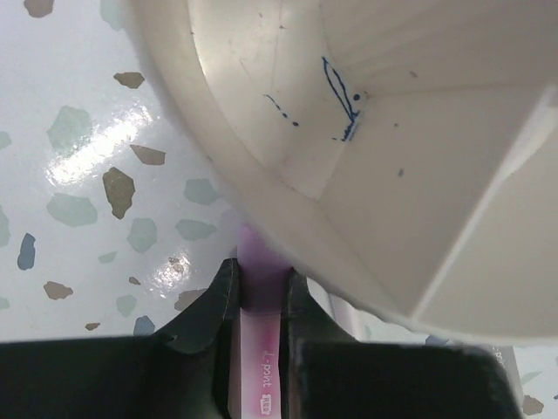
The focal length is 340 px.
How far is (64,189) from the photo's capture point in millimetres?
132

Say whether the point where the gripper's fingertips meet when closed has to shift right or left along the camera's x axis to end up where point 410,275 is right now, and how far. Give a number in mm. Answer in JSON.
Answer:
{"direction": "right", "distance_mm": 33}

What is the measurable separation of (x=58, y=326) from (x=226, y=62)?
13.4 cm

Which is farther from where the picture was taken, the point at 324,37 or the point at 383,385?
the point at 324,37

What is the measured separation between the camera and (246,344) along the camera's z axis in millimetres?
135

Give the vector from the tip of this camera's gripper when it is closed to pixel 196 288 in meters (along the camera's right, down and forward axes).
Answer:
(-0.031, 0.010, 0.004)

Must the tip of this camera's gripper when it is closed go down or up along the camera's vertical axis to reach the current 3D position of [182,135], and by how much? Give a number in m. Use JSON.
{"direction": "up", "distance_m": 0.054}

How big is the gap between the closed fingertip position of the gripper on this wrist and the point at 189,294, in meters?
0.037

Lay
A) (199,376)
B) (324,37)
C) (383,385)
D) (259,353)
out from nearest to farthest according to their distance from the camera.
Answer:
(383,385) < (199,376) < (324,37) < (259,353)

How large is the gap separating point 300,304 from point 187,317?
31 millimetres

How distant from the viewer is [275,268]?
13.0 cm

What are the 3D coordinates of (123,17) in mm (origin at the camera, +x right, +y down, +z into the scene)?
(-56, -68, 118)

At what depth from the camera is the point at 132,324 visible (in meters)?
0.153

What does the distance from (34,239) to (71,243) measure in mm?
14

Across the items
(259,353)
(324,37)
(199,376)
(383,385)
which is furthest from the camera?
(259,353)

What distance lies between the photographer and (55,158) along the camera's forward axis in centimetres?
12.8

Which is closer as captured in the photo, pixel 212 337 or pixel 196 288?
pixel 212 337

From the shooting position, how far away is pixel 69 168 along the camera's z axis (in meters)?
0.130

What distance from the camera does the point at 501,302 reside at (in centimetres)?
6.4

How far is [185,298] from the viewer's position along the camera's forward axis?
0.153m

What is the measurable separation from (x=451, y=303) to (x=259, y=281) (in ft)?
0.263

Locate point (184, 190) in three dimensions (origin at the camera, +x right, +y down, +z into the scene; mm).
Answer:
(-41, -9, 139)

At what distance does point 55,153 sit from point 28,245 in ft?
0.134

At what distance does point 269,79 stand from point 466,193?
80 mm

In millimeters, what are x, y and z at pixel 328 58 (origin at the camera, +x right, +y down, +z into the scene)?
(15, -52, 115)

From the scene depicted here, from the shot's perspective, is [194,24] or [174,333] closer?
[174,333]

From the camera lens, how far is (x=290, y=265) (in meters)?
0.130
